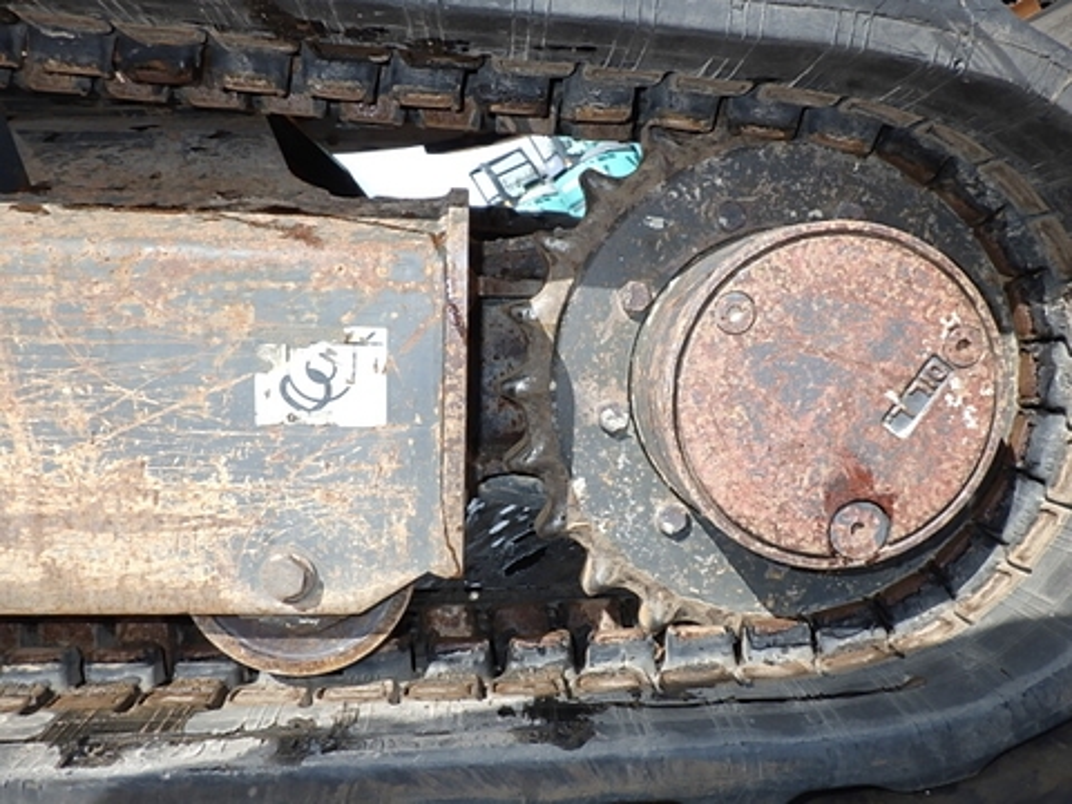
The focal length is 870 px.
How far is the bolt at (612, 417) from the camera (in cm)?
58.0
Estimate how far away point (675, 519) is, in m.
0.58
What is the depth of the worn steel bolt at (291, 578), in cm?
50.1
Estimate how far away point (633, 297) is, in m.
0.57
